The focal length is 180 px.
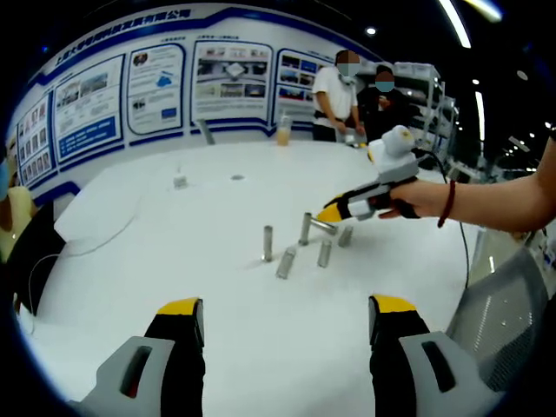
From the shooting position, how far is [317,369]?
13.3 centimetres

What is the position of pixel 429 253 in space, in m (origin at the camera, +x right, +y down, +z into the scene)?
(0.311, 0.085, 0.291)

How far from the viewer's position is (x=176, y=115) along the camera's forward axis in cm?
160.5

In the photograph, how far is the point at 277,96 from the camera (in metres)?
2.031

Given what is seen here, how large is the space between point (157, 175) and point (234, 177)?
0.308 metres

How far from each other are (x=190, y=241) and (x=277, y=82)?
236.5 cm

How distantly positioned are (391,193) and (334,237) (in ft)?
0.446

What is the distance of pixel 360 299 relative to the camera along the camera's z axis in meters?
0.212

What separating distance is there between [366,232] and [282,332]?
0.856 feet

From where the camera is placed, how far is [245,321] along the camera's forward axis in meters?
0.180

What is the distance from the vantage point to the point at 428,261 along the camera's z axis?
0.890ft

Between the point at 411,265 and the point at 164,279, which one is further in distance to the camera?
the point at 411,265

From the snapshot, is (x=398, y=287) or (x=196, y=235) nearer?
(x=398, y=287)

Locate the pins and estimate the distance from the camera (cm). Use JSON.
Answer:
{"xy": [268, 244], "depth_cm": 25.0}

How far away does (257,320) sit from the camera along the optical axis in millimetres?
184

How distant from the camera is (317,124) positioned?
1.573 metres

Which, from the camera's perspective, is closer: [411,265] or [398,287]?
[398,287]

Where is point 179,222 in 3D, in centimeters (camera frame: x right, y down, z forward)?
(-20.6, 2.0, 32.7)
